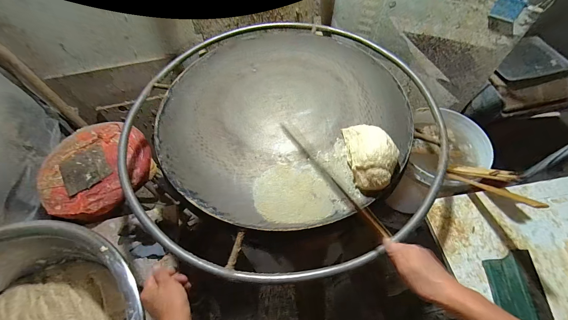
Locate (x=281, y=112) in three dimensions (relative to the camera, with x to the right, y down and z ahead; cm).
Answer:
(-0.5, -12.0, 63.5)

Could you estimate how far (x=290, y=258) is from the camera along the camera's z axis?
41.59 inches

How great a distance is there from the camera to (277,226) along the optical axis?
48.6 cm

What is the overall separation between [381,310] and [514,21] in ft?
3.686

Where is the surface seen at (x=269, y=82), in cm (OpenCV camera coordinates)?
(-4.0, -21.6, 69.6)

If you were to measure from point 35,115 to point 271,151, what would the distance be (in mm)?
940

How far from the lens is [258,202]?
509mm

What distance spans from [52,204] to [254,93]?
64.2 cm

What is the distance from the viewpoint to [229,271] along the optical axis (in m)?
0.458

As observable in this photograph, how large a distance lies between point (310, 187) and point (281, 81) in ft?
1.084

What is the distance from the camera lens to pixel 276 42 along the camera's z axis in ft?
2.576

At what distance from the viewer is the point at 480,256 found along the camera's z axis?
60.9 cm

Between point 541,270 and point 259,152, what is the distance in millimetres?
729

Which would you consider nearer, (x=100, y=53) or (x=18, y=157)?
(x=18, y=157)

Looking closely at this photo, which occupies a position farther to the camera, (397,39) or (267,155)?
(397,39)

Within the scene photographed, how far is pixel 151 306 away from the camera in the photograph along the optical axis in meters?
0.420

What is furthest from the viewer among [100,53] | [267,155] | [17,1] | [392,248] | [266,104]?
[100,53]

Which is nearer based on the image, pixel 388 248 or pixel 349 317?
pixel 388 248

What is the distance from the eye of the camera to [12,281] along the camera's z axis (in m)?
0.622

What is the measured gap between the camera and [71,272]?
0.610 metres

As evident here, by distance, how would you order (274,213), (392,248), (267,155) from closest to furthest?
(392,248) → (274,213) → (267,155)

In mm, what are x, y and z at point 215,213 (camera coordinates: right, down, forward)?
(-138, 108, 501)

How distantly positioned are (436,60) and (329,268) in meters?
0.839
